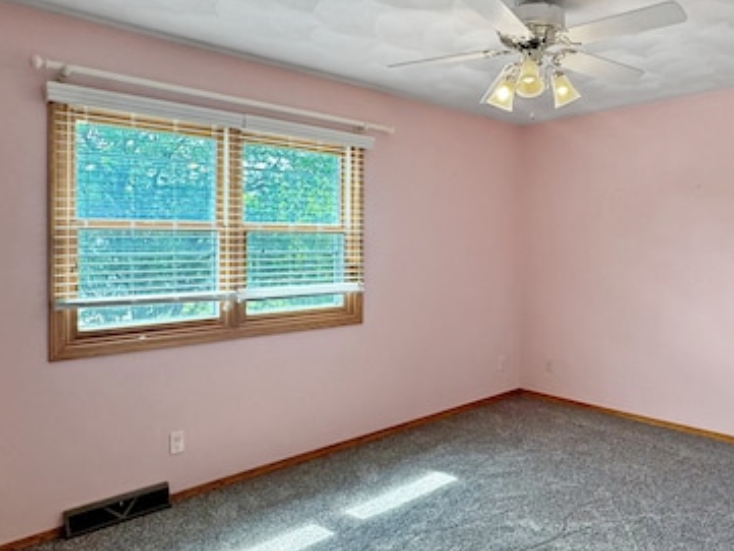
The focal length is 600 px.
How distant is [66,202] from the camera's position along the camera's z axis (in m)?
2.97

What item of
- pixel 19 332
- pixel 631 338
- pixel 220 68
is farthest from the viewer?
pixel 631 338

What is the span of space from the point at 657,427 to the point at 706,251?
1321 millimetres

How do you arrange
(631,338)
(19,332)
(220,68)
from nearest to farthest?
(19,332), (220,68), (631,338)

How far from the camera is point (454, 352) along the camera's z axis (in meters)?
4.68

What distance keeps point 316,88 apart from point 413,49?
79 centimetres

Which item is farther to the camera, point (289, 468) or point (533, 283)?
point (533, 283)

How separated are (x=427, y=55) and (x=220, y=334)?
192 centimetres

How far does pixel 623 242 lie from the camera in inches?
172

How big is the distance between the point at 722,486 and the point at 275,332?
2.69 metres

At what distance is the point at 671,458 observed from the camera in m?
3.54

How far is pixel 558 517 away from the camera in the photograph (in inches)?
113

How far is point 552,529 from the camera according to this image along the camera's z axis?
275cm

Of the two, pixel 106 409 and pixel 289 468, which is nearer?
pixel 106 409

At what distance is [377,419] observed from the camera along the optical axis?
420 cm

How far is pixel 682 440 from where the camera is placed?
3.86 metres

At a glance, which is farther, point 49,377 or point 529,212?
point 529,212

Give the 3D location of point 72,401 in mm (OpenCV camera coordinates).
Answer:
(-1354, 592, 3017)

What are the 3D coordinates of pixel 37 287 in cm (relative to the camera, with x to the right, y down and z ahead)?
(-145, 6, 292)

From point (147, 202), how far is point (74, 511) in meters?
1.50

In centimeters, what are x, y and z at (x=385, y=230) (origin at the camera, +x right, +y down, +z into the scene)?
(15, -31, 418)

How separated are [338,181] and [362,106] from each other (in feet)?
1.77

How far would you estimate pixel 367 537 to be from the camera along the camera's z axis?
2785 millimetres
